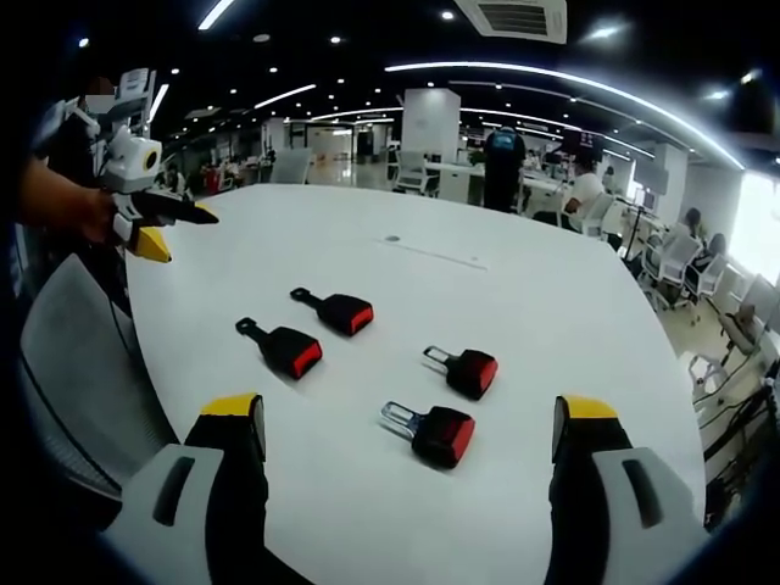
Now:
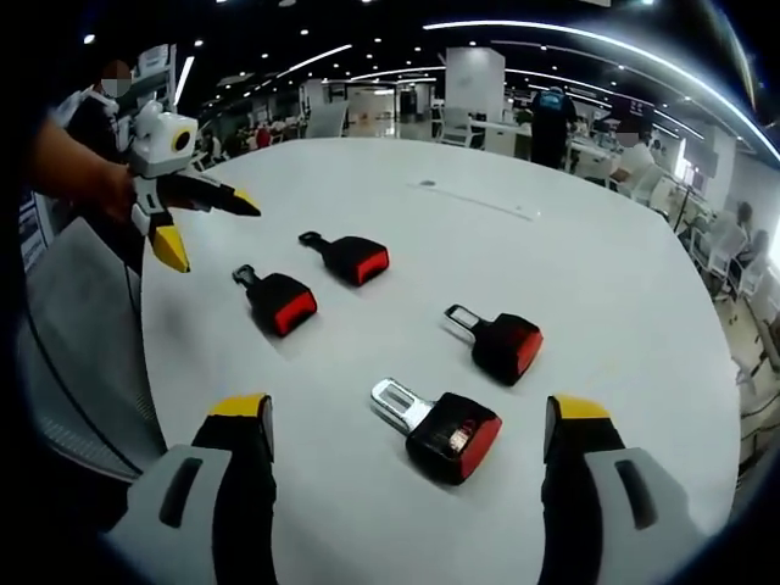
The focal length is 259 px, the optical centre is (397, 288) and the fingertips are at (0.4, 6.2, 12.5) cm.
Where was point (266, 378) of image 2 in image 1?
[289, 411]
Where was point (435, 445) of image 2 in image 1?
[433, 440]
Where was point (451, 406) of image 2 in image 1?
[439, 414]
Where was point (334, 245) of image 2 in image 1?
[326, 302]
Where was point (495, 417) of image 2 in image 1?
[470, 418]
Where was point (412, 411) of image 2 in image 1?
[411, 423]
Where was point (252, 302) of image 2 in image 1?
[264, 352]
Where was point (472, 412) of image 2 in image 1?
[454, 417]
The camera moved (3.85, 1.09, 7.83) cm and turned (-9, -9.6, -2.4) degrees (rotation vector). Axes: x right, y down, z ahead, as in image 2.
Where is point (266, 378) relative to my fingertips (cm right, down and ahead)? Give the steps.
Same point in image 1: (289, 411)
Lens distortion: large, but it mostly cancels out here
With the camera's turn undone = (289, 411) rotated by (9, 9.6, 2.4) degrees = (338, 356)
Parallax in x = 338 - 266 = 72 px
Pixels from centre = 338 - 397 = -59 px
Depth = (focal length · move right - pixels from centre · move ahead) / parallax = (259 · 3.85 - (-59) · 7.83) / 72 = (997.15 - (-461.97)) / 72 = 1459.12 / 72 = 20.3 cm
Right of the camera ≈ -11.9 cm
Down from the camera ≈ 8.2 cm
Offset = (right, down, depth) - fingertips = (-11.9, 8.2, 20.3) - (0.4, 6.2, 12.5) = (-12.3, 2.0, 7.8) cm
Between the fingers? no
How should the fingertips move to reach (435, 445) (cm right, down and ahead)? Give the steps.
Same point in image 1: (433, 440)
Lens distortion: too large to triangulate
Depth ≈ 13.2 cm
Right of the camera ≈ 2.3 cm
Down from the camera ≈ 9.4 cm
Offset = (right, down, depth) - fingertips = (2.3, 9.4, 13.2) - (0.4, 6.2, 12.5) = (1.9, 3.2, 0.7) cm
Between the fingers? no
